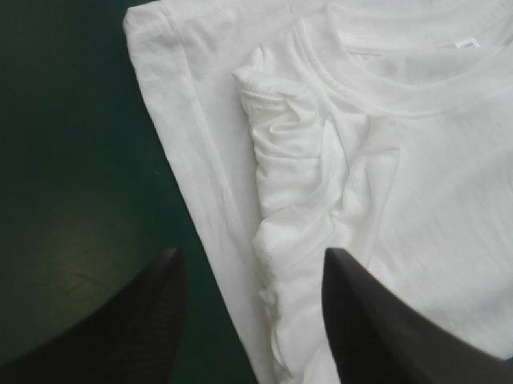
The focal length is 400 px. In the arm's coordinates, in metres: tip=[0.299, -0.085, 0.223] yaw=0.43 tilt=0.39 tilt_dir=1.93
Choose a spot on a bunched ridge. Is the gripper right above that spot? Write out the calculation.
Bunched ridge: at (292, 184)
Where the gripper would land: (250, 224)
Offset right in the picture ≈ 0.029 m
Offset up in the picture ≈ 0.026 m
Picture right, in the arm's axes = (cos(yaw), sin(yaw)) = (cos(0.43), sin(0.43)) = (0.909, 0.417)
Picture up, in the arm's axes = (-sin(yaw), cos(yaw)) = (-0.417, 0.909)
Move = offset right · picture right + offset up · picture up = 0.029 · (0.909, 0.417) + 0.026 · (-0.417, 0.909) = (0.016, 0.036) m
New position = tip + move = (0.299, -0.085) + (0.016, 0.036) = (0.315, -0.049) m
Distance to move = √(0.016² + 0.036²) = 0.039 m
Lined up (within 0.02 m)? 0.039 ≥ 0.02, so no
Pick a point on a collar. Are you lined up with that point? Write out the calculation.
Collar: at (385, 96)
Where the gripper would land: (250, 224)
Offset right in the picture ≈ 0.092 m
Offset up in the picture ≈ 0.083 m
Picture right, in the arm's axes = (cos(yaw), sin(yaw)) = (cos(0.43), sin(0.43)) = (0.909, 0.417)
Picture up, in the arm's axes = (-sin(yaw), cos(yaw)) = (-0.417, 0.909)
Move = offset right · picture right + offset up · picture up = 0.092 · (0.909, 0.417) + 0.083 · (-0.417, 0.909) = (0.049, 0.114) m
New position = tip + move = (0.299, -0.085) + (0.049, 0.114) = (0.348, 0.029) m
Distance to move = √(0.049² + 0.114²) = 0.124 m
Lined up (within 0.02 m)? 0.124 ≥ 0.02, so no
